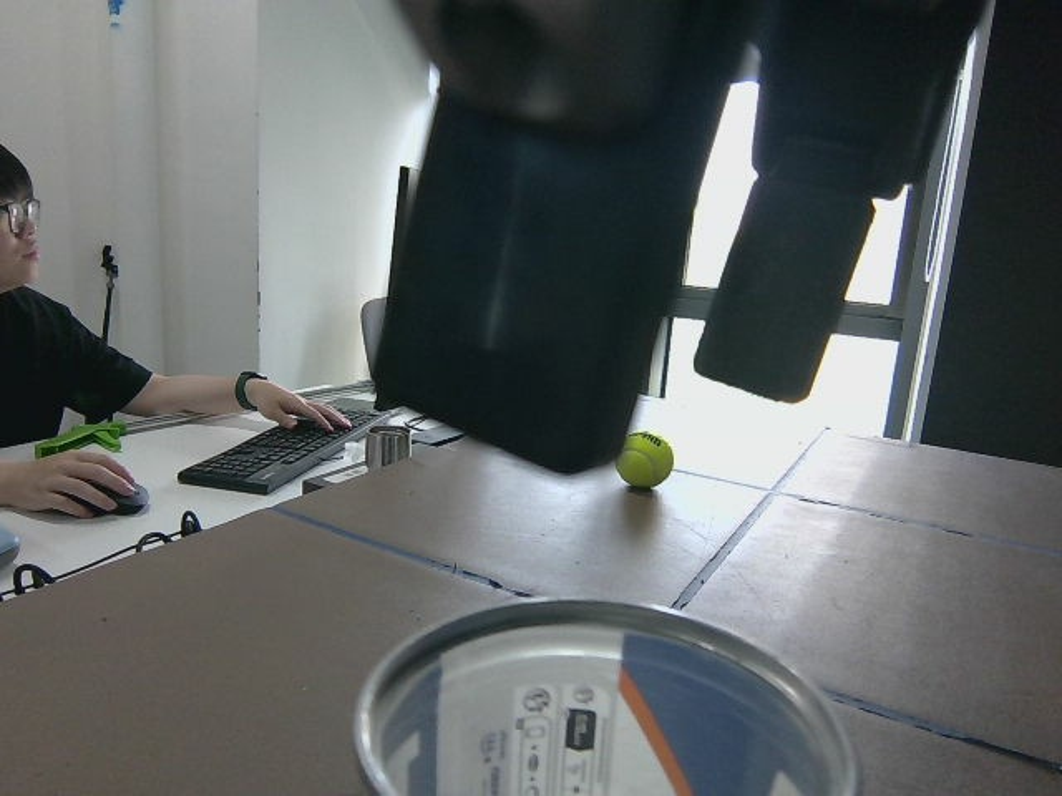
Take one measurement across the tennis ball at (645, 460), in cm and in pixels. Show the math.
True size ~ 6.4 cm
Opposite edges: (635, 486), (657, 435)
Size in the image = sqrt((657 - 635)**2 + (486 - 435)**2) = 56 px
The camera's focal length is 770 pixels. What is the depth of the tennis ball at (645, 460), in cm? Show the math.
Distance from the camera = focal length * true size / size in the image = 770 * 6.4 / 56 = 88.0 cm
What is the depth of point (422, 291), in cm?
13.7
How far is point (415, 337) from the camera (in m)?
0.139
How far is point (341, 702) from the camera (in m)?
0.459
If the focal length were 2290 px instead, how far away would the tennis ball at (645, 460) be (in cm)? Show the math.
Distance from the camera = focal length * true size / size in the image = 2290 * 6.4 / 56 = 261.7 cm
